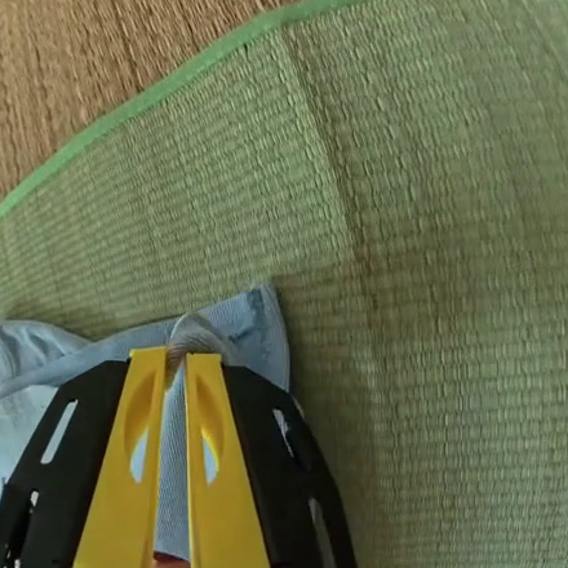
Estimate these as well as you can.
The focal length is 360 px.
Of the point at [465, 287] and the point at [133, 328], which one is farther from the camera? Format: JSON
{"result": "point at [133, 328]"}
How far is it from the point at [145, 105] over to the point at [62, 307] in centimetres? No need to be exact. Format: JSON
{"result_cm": 19}
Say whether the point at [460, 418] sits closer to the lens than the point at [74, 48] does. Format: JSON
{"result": true}
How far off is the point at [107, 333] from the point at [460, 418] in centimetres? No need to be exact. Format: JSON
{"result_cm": 25}
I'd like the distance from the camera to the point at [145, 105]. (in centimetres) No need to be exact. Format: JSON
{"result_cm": 24}
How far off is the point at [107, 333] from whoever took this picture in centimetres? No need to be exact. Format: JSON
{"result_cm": 26}
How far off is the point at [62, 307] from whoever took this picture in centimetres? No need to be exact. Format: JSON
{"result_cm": 28}
